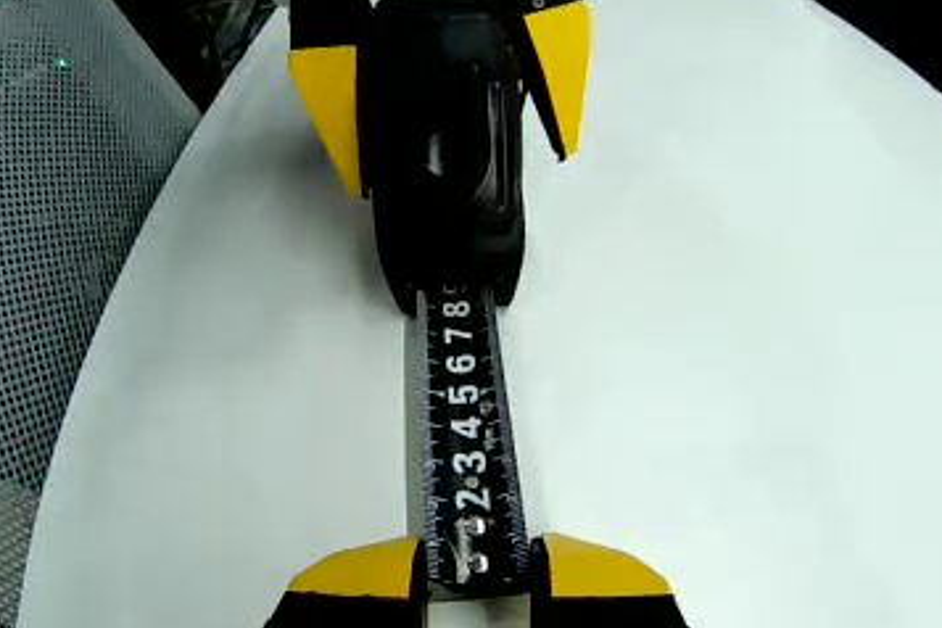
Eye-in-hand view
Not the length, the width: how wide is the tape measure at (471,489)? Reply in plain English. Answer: I'd say 23mm.
